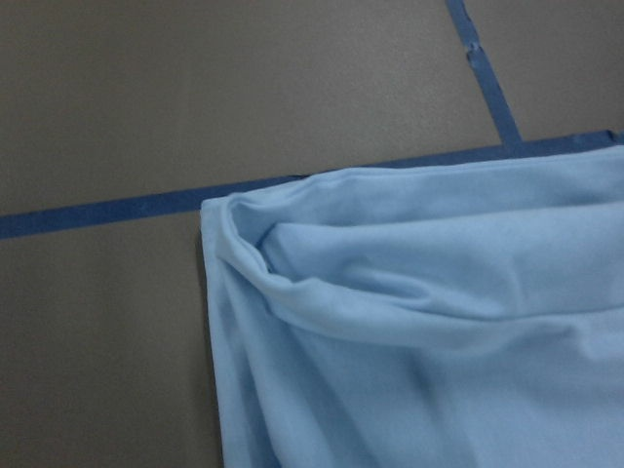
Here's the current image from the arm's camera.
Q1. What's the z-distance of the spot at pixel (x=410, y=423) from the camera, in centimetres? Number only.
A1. 16.1

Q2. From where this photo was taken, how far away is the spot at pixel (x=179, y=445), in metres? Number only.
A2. 0.158

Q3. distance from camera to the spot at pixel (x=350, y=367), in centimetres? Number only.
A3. 16.6

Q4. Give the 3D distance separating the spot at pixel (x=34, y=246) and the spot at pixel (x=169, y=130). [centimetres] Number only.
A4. 7.3

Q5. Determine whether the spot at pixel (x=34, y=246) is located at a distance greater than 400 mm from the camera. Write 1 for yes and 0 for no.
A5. 0

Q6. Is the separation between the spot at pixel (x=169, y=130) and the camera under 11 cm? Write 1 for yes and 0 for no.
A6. 0

